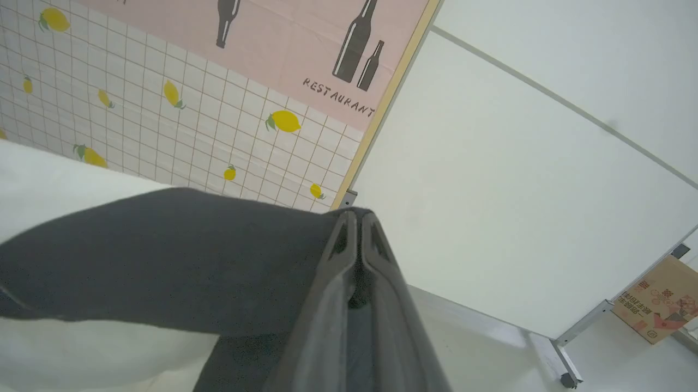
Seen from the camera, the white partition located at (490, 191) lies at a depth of 86 cm.
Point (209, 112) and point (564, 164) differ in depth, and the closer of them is point (209, 112).
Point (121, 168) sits 74 cm from the camera.
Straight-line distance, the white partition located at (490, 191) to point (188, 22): 93 cm.
